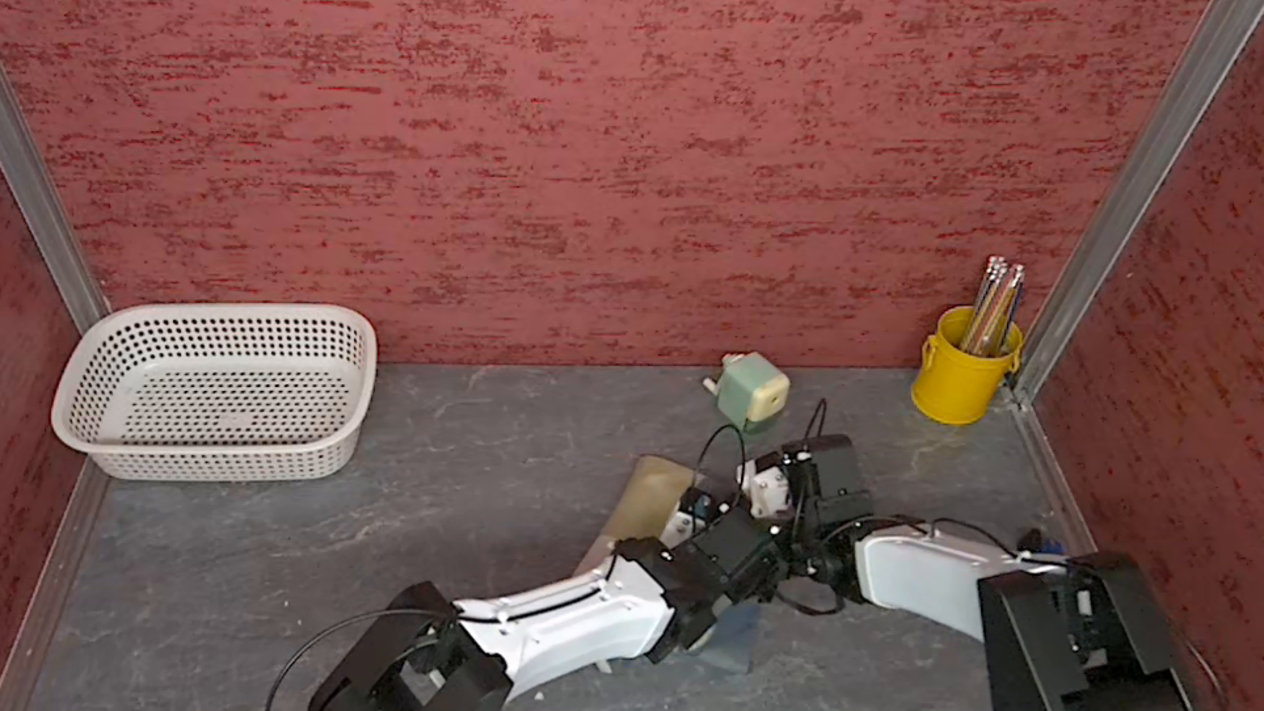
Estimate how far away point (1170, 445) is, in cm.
100.1
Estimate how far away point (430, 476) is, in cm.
113.2
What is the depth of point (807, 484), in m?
0.837
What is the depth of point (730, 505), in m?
0.793
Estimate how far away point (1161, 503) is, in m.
1.016
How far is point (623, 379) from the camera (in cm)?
124.2
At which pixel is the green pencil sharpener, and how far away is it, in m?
(749, 391), 1.126 m
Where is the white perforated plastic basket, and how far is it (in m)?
(265, 387), 1.211 m
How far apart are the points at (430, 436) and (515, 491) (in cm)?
13.5
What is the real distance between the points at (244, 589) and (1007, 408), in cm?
96.5
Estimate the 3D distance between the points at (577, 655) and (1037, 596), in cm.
28.3
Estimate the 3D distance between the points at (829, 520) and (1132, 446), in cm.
49.2
